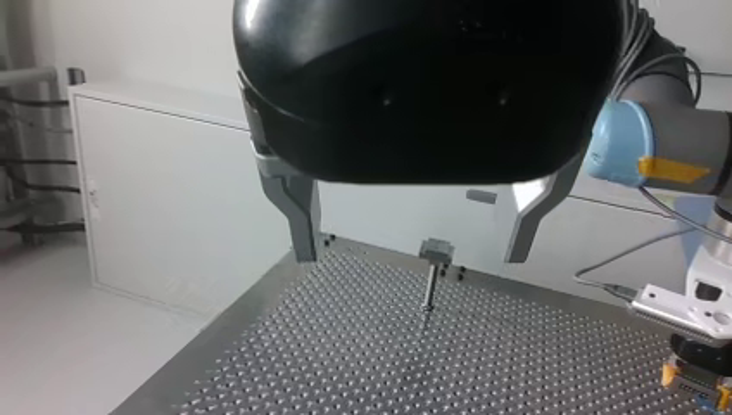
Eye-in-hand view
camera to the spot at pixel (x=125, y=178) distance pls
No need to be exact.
About 1.7 m

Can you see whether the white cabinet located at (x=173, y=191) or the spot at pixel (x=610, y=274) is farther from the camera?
The white cabinet located at (x=173, y=191)

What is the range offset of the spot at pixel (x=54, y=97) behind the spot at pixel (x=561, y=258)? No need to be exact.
About 0.6 m

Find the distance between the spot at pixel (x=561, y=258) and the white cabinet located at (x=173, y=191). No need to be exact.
About 1.1 m

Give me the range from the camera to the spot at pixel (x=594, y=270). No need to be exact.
About 1.3 m

